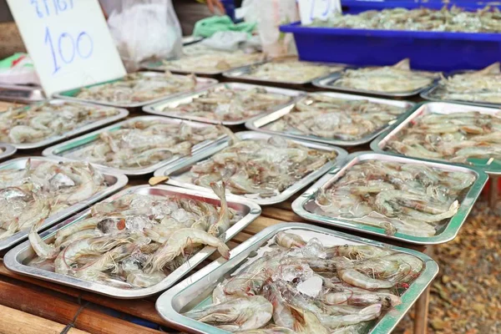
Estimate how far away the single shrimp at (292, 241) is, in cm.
165.5
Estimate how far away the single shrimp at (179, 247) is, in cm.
156.5
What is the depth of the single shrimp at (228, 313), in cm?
131.4
